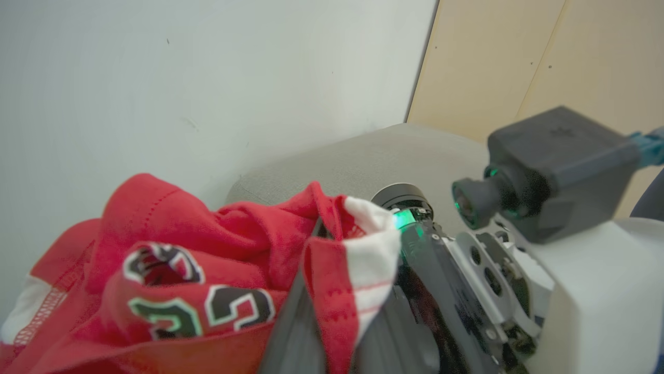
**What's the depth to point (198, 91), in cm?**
56.8

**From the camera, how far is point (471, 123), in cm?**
115.7

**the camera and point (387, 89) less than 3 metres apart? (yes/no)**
yes

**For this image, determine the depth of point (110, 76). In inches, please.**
17.0

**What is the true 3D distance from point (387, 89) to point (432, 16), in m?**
0.490

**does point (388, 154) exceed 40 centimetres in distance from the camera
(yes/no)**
yes

